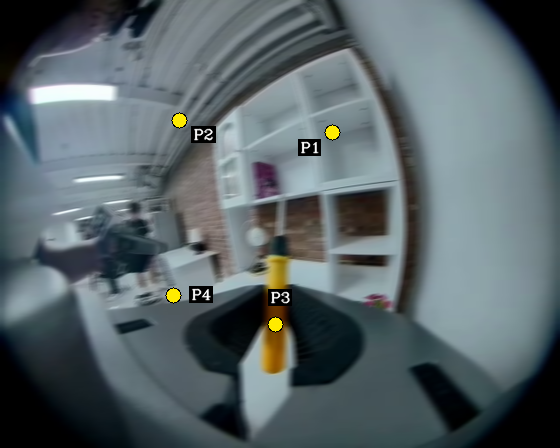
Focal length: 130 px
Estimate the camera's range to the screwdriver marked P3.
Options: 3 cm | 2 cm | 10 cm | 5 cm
10 cm
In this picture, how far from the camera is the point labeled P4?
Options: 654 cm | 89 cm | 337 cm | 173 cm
173 cm
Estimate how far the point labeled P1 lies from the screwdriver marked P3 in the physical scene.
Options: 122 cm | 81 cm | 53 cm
81 cm
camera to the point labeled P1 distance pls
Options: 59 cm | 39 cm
59 cm
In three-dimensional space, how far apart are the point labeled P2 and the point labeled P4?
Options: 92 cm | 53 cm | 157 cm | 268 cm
268 cm
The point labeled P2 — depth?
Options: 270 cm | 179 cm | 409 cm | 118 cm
118 cm
